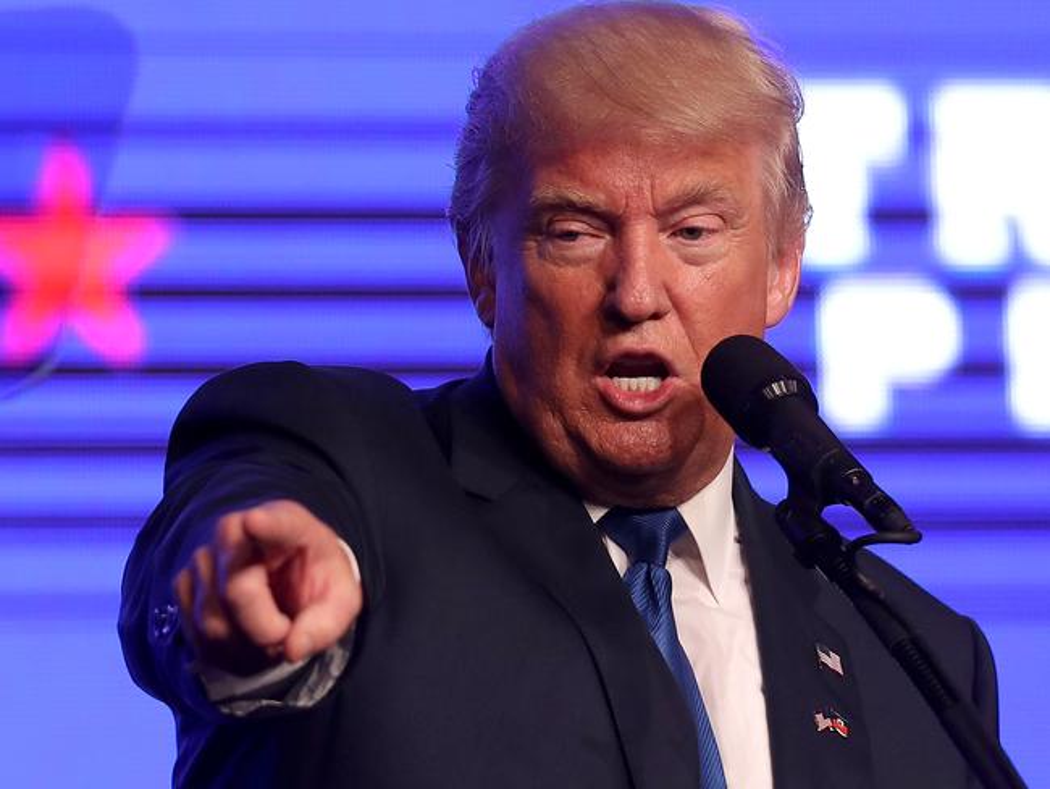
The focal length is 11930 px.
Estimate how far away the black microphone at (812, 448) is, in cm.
587.2
